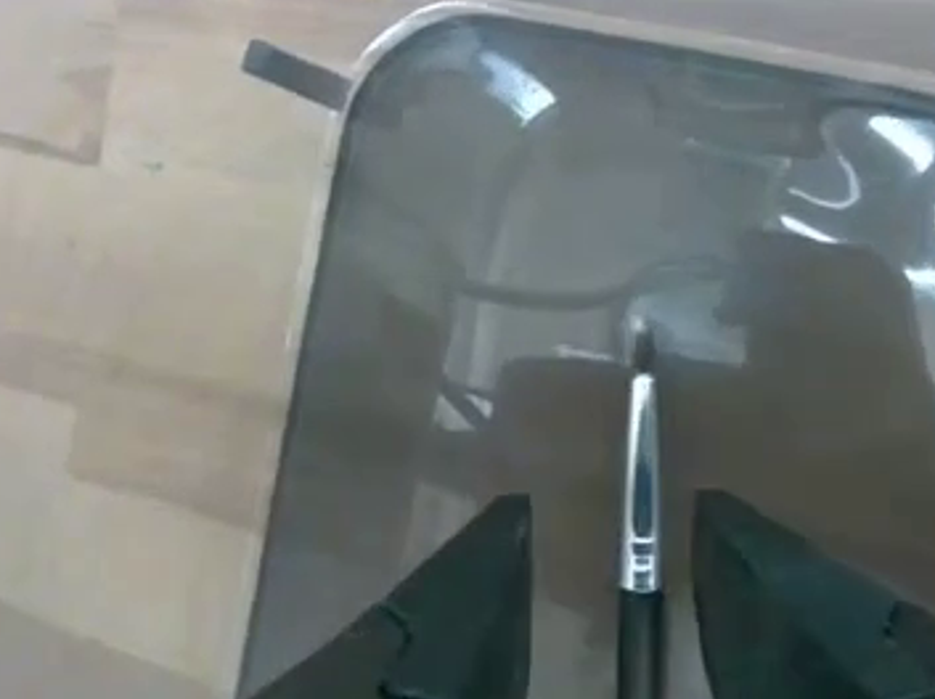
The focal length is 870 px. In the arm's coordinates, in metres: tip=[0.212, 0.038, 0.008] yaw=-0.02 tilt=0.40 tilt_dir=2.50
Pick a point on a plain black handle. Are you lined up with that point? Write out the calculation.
Plain black handle: pixel (642, 602)
Going straight down, the gripper lands at: (659, 510)
Gap right in the image ≈ -0.002 m
Gap up in the image ≈ -0.014 m
Image right, in the arm's axes = (cos(yaw), sin(yaw)) = (cos(-0.02), sin(-0.02)) = (1.000, -0.020)
Image up, in the arm's axes = (-sin(yaw), cos(yaw)) = (0.020, 1.000)
Move = gap right · image right + gap up · image up = -0.002 · (1.000, -0.020) + (-0.014) · (0.020, 1.000) = (-0.002, -0.014) m
Target = tip + move = (0.212, 0.038) + (-0.002, -0.014) = (0.210, 0.024) m
Distance to move = √((-0.002)² + (-0.014)²) = 0.014 m
Lined up (within 0.02 m)? 0.014 < 0.02, so yes
